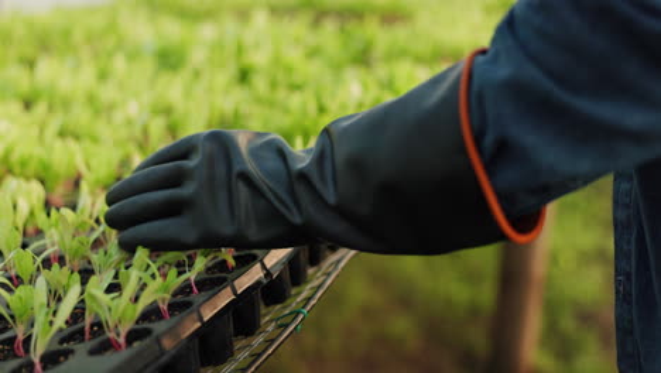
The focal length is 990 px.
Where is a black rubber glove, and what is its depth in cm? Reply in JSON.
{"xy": [315, 185], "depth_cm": 82.2}
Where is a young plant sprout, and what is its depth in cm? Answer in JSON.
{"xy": [124, 300], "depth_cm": 78.0}
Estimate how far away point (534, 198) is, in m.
0.77
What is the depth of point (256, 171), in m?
0.85
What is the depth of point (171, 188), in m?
0.87
